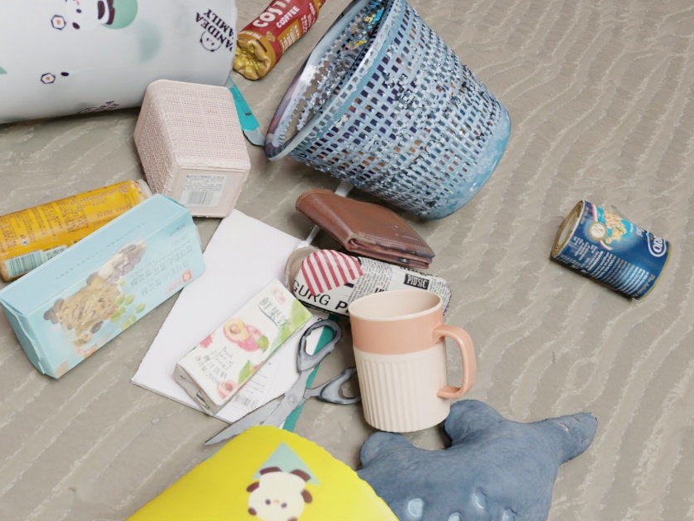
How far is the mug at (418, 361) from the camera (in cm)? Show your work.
Edges: (411, 289), (411, 432)
Real size ≈ 12.6 cm
Size in pixels = 432 - 289 = 143 px
Focal length ≈ 760 px
Distance = focal length * real size / size in pixels = 760 * 12.6 / 143 = 67.0 cm
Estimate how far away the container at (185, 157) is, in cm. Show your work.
Edges: (194, 83), (194, 216)
Real size ≈ 13.3 cm
Size in pixels = 216 - 83 = 133 px
Distance = focal length * real size / size in pixels = 760 * 13.3 / 133 = 76.0 cm
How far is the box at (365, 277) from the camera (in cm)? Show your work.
Edges: (285, 270), (447, 307)
Real size ≈ 16.0 cm
Size in pixels = sqrt((447 - 285)^2 + (307 - 270)^2) = 166 px
Distance = focal length * real size / size in pixels = 760 * 16.0 / 166 = 73.3 cm
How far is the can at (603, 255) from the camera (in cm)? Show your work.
Edges: (561, 225), (660, 275)
Real size ≈ 12.7 cm
Size in pixels = sqrt((660 - 561)^2 + (275 - 225)^2) = 111 px
Distance = focal length * real size / size in pixels = 760 * 12.7 / 111 = 87.0 cm
